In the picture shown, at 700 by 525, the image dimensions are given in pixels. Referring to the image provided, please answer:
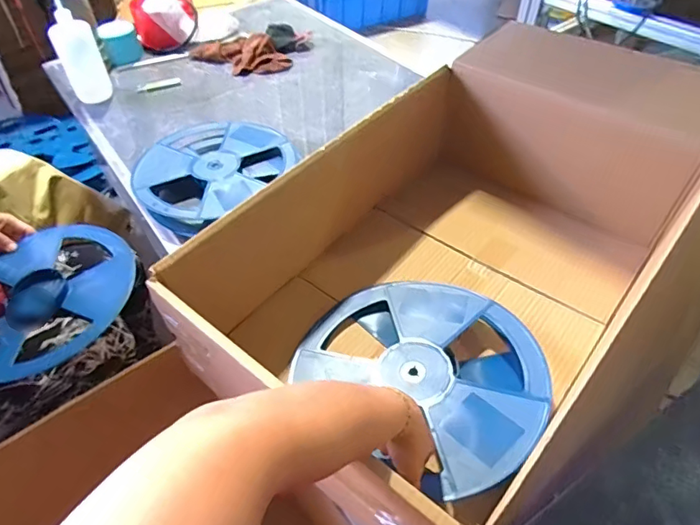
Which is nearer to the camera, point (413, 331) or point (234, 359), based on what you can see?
point (234, 359)

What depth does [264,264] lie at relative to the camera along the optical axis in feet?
2.416

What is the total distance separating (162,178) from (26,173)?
0.487 metres

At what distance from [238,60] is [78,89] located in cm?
40.7

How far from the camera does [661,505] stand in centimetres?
38.1

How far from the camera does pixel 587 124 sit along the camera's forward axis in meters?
0.845

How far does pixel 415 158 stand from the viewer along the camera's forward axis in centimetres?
91.2

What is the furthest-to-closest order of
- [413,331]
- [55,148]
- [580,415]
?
1. [55,148]
2. [413,331]
3. [580,415]

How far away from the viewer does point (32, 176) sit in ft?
3.948

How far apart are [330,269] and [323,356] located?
22.1 centimetres

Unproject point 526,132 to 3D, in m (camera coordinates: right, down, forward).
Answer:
(0.313, -0.232, 0.901)

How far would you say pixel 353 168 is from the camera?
2.634 feet

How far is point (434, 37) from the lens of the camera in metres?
2.298

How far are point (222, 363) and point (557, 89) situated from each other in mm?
706

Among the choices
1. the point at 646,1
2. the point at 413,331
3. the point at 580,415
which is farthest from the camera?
the point at 646,1

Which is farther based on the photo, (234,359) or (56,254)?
(56,254)

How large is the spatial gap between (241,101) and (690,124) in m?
0.922

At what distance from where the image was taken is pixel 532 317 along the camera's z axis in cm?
74.4

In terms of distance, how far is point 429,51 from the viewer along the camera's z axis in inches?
83.98

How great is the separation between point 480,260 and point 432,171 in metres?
0.218

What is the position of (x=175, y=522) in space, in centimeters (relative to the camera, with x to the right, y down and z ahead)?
(-7.8, 11.6, 21.7)

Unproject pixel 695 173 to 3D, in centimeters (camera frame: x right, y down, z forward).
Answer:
(50.5, -13.0, 75.3)

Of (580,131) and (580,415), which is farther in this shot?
(580,131)
